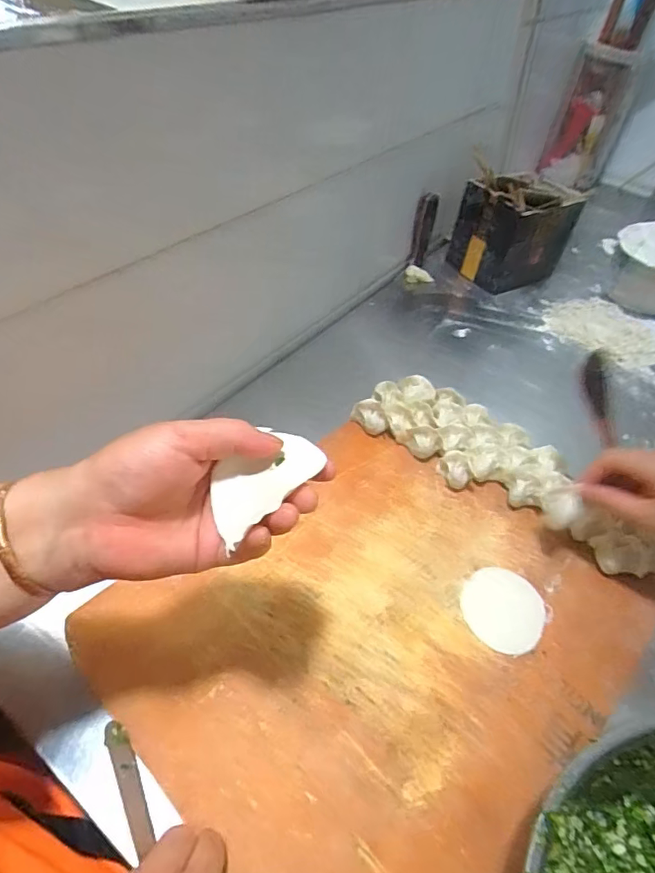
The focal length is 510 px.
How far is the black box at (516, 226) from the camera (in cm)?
83.6
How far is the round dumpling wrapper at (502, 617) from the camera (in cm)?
46.2
